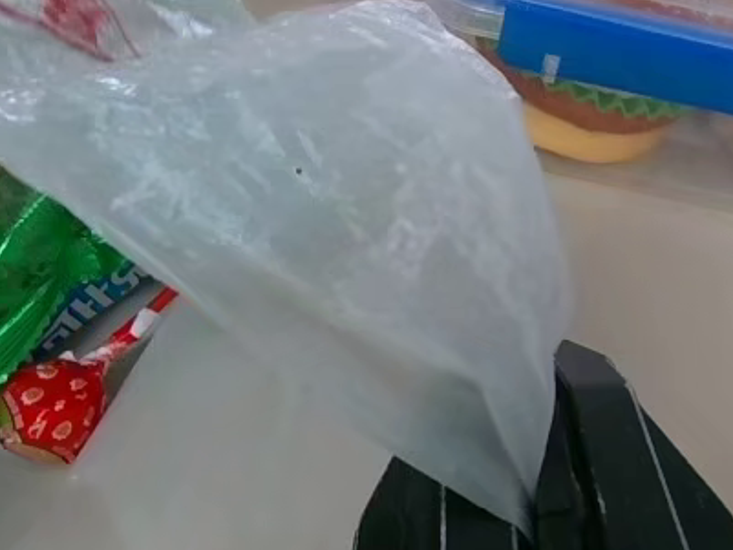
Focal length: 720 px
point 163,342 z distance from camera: 215 millimetres
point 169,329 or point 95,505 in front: point 95,505
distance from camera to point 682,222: 262 millimetres
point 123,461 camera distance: 192 millimetres
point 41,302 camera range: 191 millimetres
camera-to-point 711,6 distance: 234 millimetres
